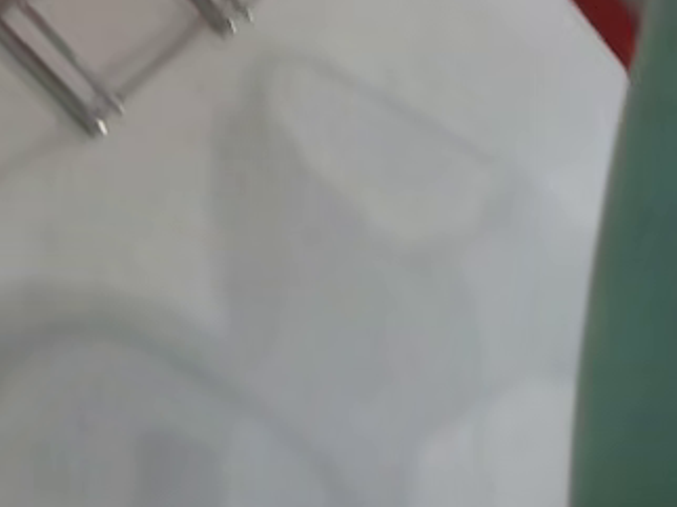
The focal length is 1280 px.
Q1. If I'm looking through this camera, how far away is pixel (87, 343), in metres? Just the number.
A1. 0.308

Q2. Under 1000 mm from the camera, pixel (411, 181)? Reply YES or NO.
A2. YES

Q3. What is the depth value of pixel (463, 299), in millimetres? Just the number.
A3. 443

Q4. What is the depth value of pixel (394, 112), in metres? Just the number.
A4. 0.469

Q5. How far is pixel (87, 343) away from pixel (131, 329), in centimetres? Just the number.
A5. 1.6

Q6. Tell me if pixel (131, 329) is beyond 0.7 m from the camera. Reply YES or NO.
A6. NO

